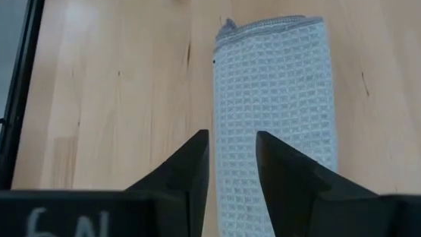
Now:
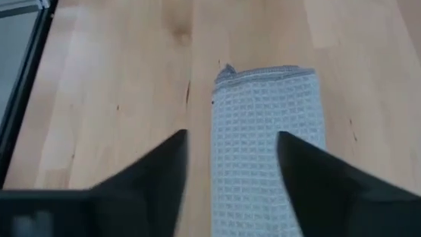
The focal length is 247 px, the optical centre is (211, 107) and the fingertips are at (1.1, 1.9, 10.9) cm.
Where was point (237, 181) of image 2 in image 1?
[240, 139]
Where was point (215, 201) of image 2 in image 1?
[219, 160]
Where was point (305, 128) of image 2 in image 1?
[311, 82]
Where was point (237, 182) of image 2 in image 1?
[241, 140]
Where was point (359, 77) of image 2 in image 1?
[373, 24]
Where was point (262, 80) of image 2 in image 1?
[265, 33]
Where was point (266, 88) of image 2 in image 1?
[270, 41]
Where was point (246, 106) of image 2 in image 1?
[248, 63]
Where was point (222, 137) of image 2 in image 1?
[225, 96]
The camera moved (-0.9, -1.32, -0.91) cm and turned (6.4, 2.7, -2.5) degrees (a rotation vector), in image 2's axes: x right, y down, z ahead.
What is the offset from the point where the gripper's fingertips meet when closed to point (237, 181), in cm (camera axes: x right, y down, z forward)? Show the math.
Same point in image 1: (240, 139)
Lens distortion: small
Corrected for the turn = (240, 139) rotated by (-6.4, -2.7, 2.5) degrees = (227, 168)
Parallax in y = 168 - 181 = -13 px
Pixels from centre = 168 - 107 = 61 px
Depth = (focal length * move down - pixels from centre * move ahead) / parallax = (247 * (-1.32) - 61 * (-0.91)) / (-13) = (-326.04 - (-55.51)) / (-13) = -270.53 / (-13) = 20.8 cm
Right of the camera = (x - centre x) * depth / focal length = (237 - 211) * 20.8 / 247 = 2.2 cm
Down from the camera = (y - centre y) * depth / focal length = (181 - 107) * 20.8 / 247 = 6.2 cm
From the fingertips = (right, down, depth) - fingertips = (2.2, 6.2, 20.8) - (1.1, 1.9, 10.9) = (1.1, 4.3, 9.9) cm
Is that point where the fingertips would close? no
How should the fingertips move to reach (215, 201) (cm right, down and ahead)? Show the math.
Same point in image 1: (219, 160)
Lens distortion: small
Corrected for the turn = (219, 160) rotated by (-6.4, -2.7, 2.5) degrees = (204, 190)
Parallax in x = 204 - 215 = -11 px
Pixels from centre = 204 - 211 = -7 px
Depth = (focal length * move right - pixels from centre * move ahead) / parallax = (247 * (-0.9) - (-7) * (-0.91)) / (-11) = (-222.3 - 6.37) / (-11) = -228.67 / (-11) = 20.8 cm
Right of the camera = (x - centre x) * depth / focal length = (215 - 211) * 20.8 / 247 = 0.3 cm
Down from the camera = (y - centre y) * depth / focal length = (201 - 107) * 20.8 / 247 = 7.9 cm
From the fingertips = (right, down, depth) - fingertips = (0.3, 7.9, 20.8) - (1.1, 1.9, 10.9) = (-0.8, 6.0, 9.9) cm
Is that point where the fingertips would close? no
